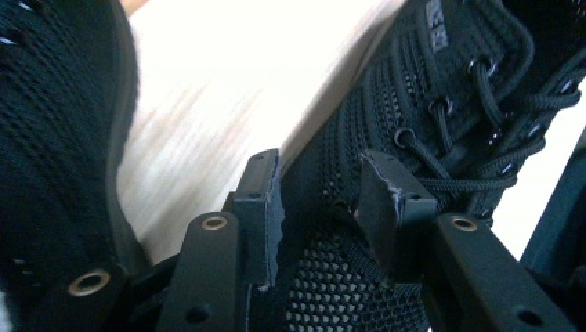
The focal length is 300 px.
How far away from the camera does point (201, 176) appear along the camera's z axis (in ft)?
0.60

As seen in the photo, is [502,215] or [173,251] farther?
[502,215]

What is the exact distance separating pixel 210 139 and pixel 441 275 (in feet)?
0.50

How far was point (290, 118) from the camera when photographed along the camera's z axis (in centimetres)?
19.8

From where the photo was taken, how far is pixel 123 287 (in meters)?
0.06

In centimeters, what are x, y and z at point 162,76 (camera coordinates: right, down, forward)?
(-8.4, -5.8, 19.3)

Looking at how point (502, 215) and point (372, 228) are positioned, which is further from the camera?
point (502, 215)

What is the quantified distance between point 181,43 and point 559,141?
27.9 cm

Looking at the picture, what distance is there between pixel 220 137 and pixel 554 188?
0.25m

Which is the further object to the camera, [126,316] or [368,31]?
[368,31]

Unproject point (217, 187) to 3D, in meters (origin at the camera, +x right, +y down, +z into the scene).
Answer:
(-0.046, 0.013, 0.182)

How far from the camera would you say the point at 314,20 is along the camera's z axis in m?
0.22

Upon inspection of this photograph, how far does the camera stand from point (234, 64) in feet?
0.66

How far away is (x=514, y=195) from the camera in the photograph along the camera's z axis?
20.6 cm

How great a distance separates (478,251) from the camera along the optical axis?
0.06 meters

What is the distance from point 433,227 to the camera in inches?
2.91

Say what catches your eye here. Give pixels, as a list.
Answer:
- small grey label (436,24)
- black mesh shoe (415,125)

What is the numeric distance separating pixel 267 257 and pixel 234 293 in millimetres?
27
